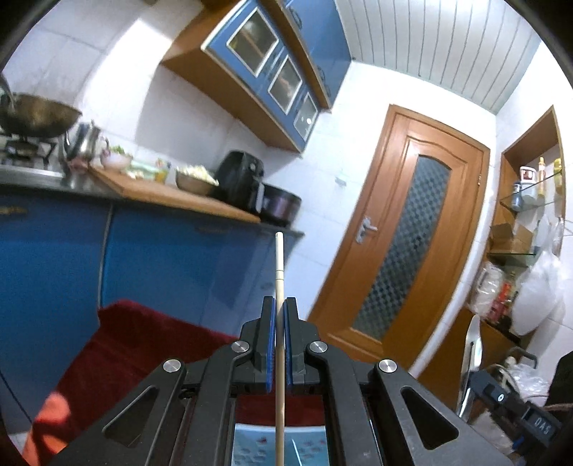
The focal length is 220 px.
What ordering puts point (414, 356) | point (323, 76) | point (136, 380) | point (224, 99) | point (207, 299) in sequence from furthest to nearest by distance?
point (414, 356) > point (323, 76) > point (224, 99) > point (207, 299) > point (136, 380)

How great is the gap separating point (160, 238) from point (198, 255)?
18.7 cm

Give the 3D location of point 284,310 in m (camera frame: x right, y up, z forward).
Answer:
(0.001, -0.033, 0.108)

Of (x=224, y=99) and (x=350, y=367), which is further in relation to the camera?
(x=224, y=99)

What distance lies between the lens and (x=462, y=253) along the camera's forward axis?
109.5 cm

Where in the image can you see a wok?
[36,115]

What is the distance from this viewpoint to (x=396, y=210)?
1287mm

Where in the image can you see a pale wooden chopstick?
(278, 272)

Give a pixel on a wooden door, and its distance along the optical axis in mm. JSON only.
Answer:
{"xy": [405, 233], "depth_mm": 1269}

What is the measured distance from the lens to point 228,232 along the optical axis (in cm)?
79.8

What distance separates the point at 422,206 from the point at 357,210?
0.447 m

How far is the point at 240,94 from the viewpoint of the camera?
835 mm

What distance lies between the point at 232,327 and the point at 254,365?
3.989 feet

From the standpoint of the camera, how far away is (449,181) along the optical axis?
1127mm

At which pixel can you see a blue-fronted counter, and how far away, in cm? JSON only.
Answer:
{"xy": [161, 251], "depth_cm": 54.7}

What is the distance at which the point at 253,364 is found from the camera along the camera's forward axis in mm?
74

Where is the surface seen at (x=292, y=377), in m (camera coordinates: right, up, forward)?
(0.004, -0.045, 0.067)

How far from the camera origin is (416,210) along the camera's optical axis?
123.8 centimetres

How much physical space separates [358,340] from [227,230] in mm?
1158

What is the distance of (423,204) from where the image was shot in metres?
1.218

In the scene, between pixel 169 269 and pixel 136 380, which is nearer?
pixel 136 380
